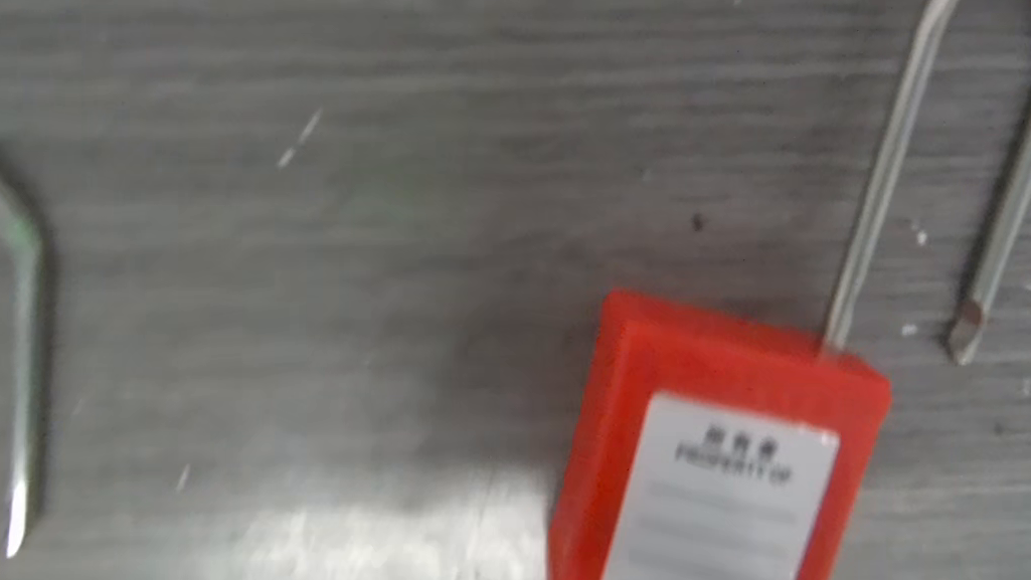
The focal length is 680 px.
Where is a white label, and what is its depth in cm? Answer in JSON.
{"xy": [727, 473], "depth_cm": 9.7}
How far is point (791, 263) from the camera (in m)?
0.108
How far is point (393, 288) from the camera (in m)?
0.107
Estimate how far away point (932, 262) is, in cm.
10.9
